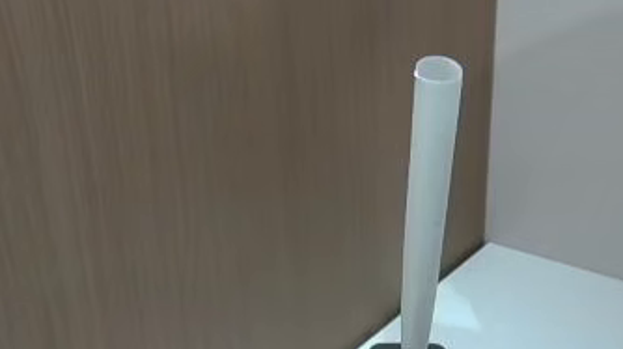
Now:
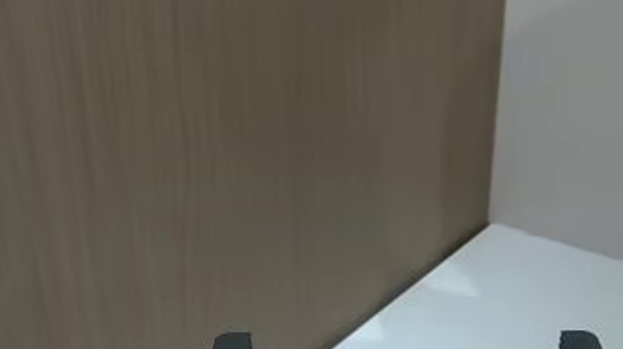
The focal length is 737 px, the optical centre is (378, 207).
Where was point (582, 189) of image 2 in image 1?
[576, 210]
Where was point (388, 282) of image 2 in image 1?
[387, 305]
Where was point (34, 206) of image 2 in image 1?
[44, 251]
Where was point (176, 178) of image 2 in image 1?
[177, 218]
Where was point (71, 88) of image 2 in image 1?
[77, 142]
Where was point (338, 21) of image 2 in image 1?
[331, 62]
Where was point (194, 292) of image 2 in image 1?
[197, 323]
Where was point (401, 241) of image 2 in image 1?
[399, 265]
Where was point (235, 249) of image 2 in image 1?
[235, 281]
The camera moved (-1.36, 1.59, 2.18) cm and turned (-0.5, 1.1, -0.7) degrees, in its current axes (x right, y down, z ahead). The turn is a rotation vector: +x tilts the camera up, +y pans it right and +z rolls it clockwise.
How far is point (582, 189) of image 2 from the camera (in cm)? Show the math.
Same point in image 1: (576, 210)
Lens distortion: small
With the camera's turn undone = (576, 210) rotated by (0.5, -1.1, 0.7) degrees = (561, 206)
Shift in x = 561 - 582 = -21 px
Pixels from centre = 561 - 378 = 183 px
Depth = (focal length * move right - pixels from centre * move ahead) / shift = (737 * (-1.36) - 183 * 2.18) / (-21) = (-1002.32 - 398.94) / (-21) = -1401.26 / (-21) = 66.7 cm
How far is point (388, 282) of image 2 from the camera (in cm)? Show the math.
Same point in image 1: (387, 305)
Lens distortion: small
With the camera's turn undone = (387, 305) rotated by (0.5, -1.1, 0.7) degrees = (372, 298)
Shift in x = 372 - 388 = -16 px
Pixels from centre = 372 - 378 = -6 px
Depth = (focal length * move right - pixels from centre * move ahead) / shift = (737 * (-1.36) - (-6) * 2.18) / (-16) = (-1002.32 - (-13.08)) / (-16) = -989.24 / (-16) = 61.8 cm
